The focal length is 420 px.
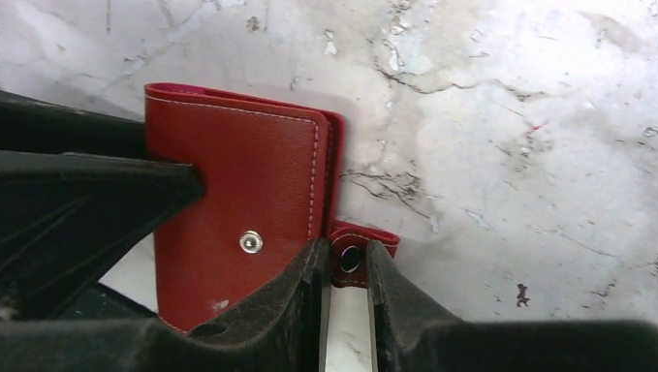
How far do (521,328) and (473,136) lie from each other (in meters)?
0.115

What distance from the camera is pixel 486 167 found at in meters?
0.139

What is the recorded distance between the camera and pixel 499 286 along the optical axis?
0.486ft

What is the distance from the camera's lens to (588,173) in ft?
0.420

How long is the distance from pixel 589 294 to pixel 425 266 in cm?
5.7

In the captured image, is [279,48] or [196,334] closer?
[196,334]

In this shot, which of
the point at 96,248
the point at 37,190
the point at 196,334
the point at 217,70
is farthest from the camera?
the point at 217,70

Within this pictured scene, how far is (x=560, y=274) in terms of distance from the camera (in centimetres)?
13.9

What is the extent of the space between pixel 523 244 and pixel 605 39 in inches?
2.73

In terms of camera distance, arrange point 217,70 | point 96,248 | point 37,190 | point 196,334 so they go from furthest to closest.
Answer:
point 217,70 → point 96,248 → point 37,190 → point 196,334

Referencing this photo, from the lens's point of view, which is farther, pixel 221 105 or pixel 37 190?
pixel 221 105

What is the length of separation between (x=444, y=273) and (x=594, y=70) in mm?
84

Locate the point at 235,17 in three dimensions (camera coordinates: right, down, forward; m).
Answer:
(-0.034, -0.061, 0.158)

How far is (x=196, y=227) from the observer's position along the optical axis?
0.549 feet

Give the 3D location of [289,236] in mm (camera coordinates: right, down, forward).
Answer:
(-14, 19, 155)

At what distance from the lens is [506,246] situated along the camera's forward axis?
143mm

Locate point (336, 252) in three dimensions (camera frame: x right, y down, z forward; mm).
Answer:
(3, 24, 151)

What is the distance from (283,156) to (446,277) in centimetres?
7.5

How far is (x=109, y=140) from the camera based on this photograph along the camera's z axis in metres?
0.164

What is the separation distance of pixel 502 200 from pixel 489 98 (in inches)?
1.37

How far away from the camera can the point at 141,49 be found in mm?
176

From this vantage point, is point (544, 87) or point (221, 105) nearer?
point (544, 87)

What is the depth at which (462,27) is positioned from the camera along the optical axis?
0.430 ft
